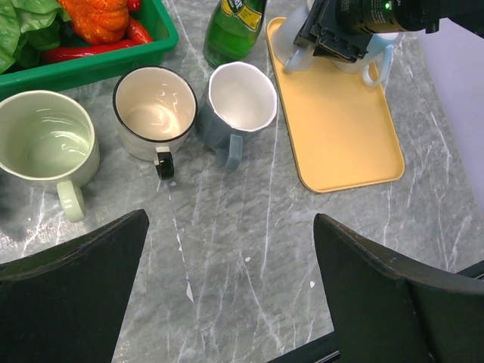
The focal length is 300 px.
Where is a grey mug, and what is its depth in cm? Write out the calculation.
Location: (240, 102)
Endpoints: (205, 145), (261, 71)
Apparent span = √((261 − 205)² + (145 − 71)²) = 93 px
Physical span ≈ 11.4 cm
Depth = focal length × physical span ÷ apparent span = 300 × 11.4 ÷ 93 = 36.8 cm
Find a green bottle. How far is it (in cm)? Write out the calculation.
Location: (234, 30)
Endpoints: (207, 28), (257, 37)
Apparent span = √((257 − 207)² + (37 − 28)²) = 51 px
Physical span ≈ 6.8 cm
Depth = focal length × physical span ÷ apparent span = 300 × 6.8 ÷ 51 = 40.0 cm
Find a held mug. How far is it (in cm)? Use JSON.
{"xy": [293, 57], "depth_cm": 44.9}
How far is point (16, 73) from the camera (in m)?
0.29
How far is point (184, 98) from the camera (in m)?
0.35
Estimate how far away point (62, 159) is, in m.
0.35
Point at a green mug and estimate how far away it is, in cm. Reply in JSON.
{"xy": [45, 144], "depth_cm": 34.6}
